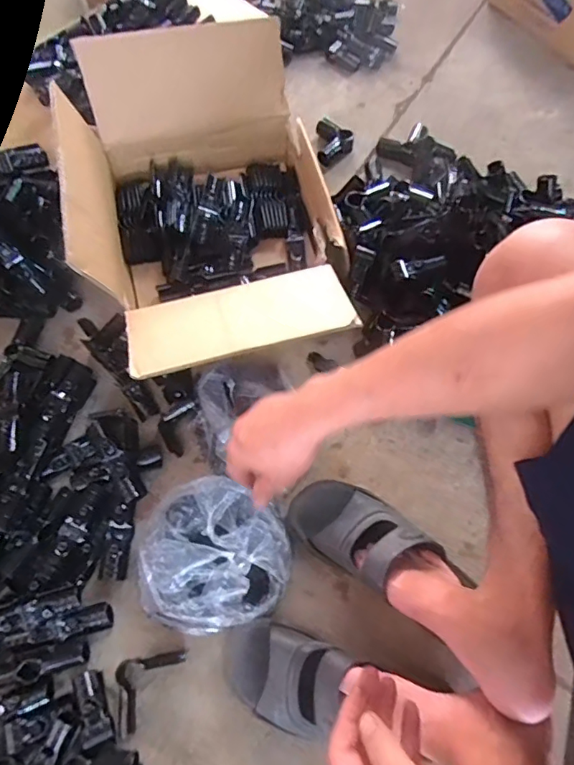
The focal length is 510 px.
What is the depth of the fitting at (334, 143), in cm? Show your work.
Endpoints: (326, 117), (326, 169)
Actual span ~ 10.0 cm
Apparent span = 169 - 117 = 52 px
Distance = focal length * actual span / apparent span = 510 * 10.0 / 52 = 98.1 cm
